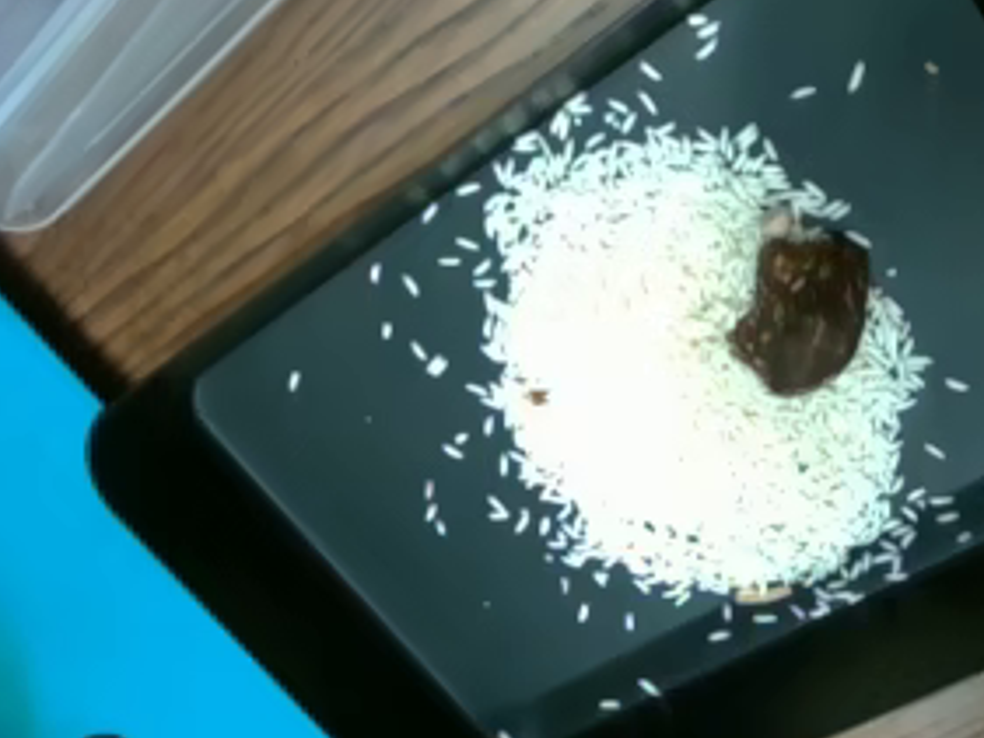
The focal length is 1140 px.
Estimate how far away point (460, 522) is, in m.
0.350
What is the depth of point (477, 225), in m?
0.306
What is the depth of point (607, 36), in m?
0.279
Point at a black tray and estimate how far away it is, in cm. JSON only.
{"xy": [530, 718], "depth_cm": 38.2}
